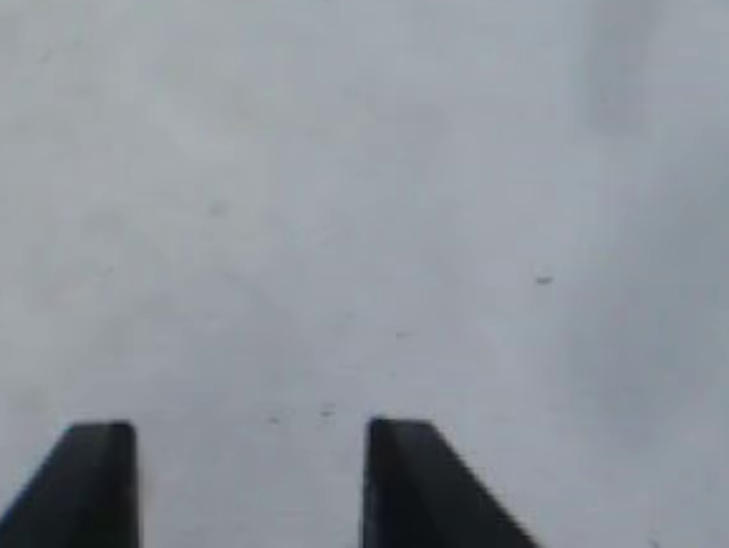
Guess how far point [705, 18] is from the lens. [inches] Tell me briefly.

Relative to the camera, point [705, 18] sits at a depth of 15.7 inches.

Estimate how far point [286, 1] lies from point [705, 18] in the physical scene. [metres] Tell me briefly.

Straight-line distance, point [705, 18] to point [286, 1]: 0.144 metres.

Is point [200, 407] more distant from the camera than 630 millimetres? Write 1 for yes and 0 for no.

0

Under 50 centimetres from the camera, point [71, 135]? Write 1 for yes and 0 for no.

1

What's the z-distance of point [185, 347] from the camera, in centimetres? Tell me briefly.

Relative to the camera, point [185, 347] sits at a depth of 30.9 centimetres.

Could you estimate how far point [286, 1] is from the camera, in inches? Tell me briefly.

The distance from the camera to point [286, 1] is 13.0 inches.

